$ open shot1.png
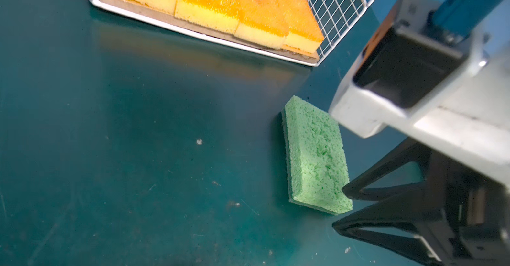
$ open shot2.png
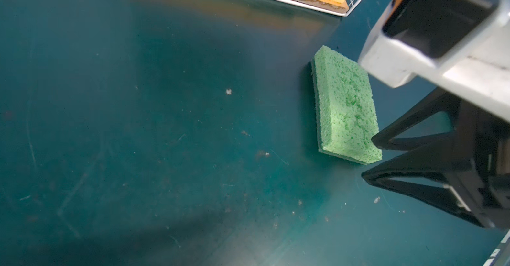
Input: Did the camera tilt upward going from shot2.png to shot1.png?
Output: Yes
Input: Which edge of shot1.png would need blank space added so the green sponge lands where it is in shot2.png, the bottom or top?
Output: Bottom
